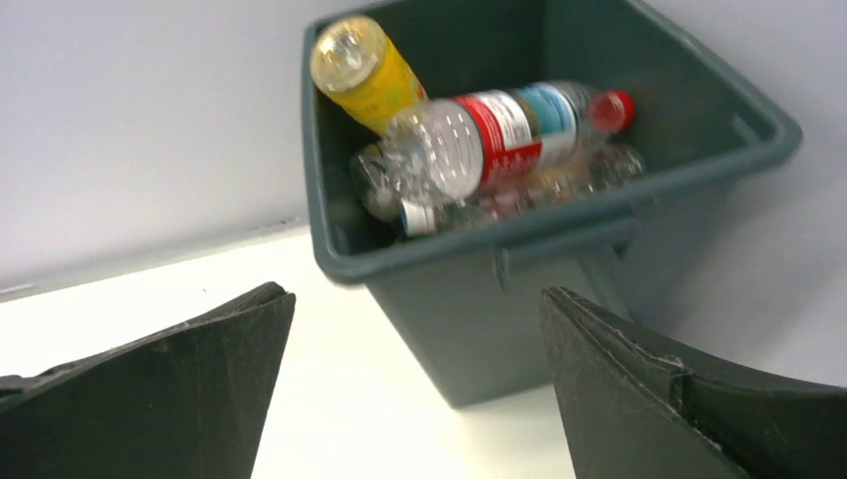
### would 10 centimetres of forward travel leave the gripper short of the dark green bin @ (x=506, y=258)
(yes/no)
no

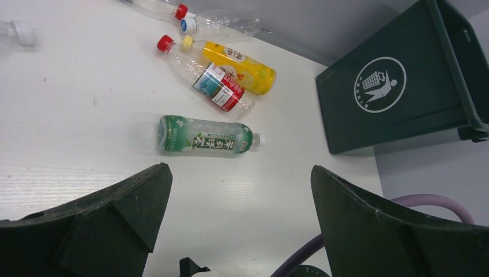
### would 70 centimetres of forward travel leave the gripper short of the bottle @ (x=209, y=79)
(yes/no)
no

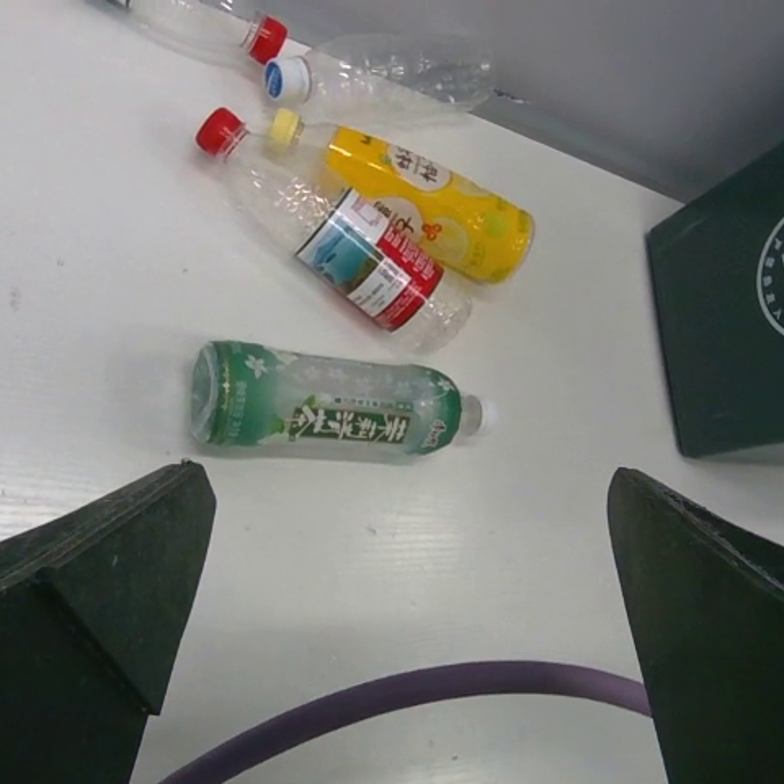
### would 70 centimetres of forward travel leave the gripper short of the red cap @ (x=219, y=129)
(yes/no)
no

